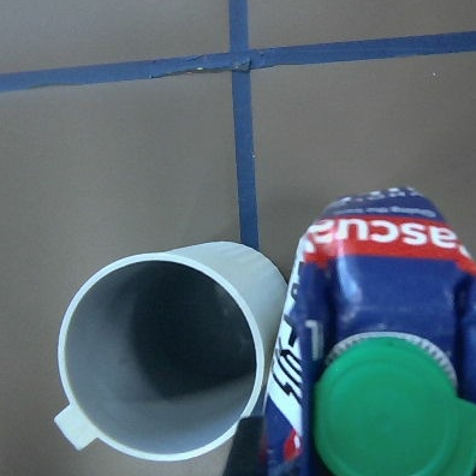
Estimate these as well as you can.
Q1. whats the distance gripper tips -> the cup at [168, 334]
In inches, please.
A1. 6.7

